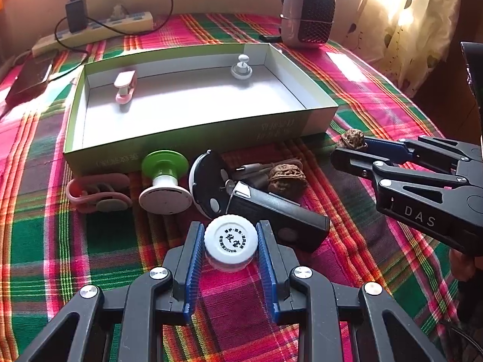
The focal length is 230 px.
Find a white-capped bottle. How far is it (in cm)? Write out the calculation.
Location: (231, 240)
Edge pixels: (231, 214), (231, 272)
Span in the image = 272 - 214 = 58 px
Real span: about 2.9 cm
Depth = focal length * real span / span in the image = 230 * 2.9 / 58 = 11.5 cm
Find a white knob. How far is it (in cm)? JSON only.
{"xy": [241, 67], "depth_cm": 25.9}
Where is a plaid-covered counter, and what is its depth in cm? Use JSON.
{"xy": [39, 252], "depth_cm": 11.9}
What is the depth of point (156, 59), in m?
0.246
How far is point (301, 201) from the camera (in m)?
0.174
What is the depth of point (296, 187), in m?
0.160
